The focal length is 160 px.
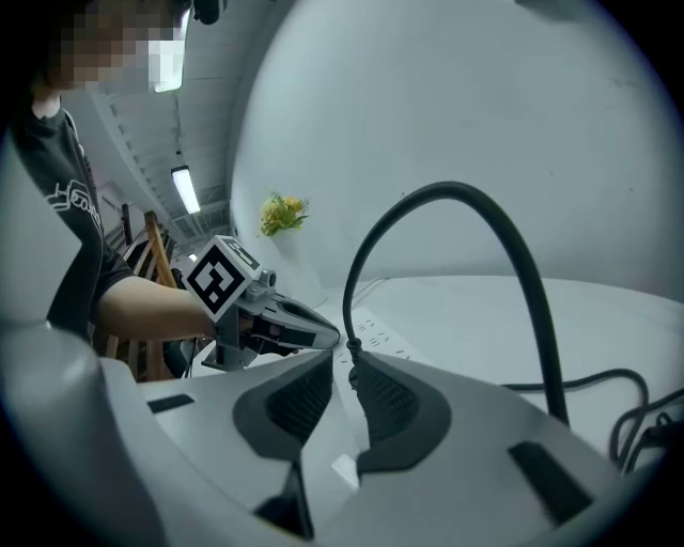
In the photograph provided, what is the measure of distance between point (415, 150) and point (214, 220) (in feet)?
12.872

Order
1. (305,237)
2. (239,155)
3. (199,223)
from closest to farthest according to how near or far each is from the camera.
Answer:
(305,237) < (239,155) < (199,223)

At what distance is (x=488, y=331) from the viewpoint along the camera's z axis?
0.511 feet

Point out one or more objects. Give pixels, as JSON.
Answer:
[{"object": "cord", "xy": [450, 189]}, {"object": "plug", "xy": [352, 345]}]

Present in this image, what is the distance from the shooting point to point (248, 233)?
186.8 cm

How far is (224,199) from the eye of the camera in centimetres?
239.3

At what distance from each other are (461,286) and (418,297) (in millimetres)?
89

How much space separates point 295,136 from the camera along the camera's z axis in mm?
568

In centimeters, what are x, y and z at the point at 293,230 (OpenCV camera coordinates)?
(-13.9, -11.8, 42.3)

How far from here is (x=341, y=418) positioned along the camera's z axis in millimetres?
127

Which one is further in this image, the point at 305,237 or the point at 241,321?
the point at 305,237

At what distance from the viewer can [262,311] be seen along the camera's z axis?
0.520 ft

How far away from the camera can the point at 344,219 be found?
559 mm

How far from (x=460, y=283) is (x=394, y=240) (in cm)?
21.2

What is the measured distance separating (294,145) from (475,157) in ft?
2.294

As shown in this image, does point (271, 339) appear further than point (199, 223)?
No

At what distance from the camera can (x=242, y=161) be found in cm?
119.3

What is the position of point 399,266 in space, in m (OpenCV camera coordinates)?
(0.162, -0.020, 0.462)
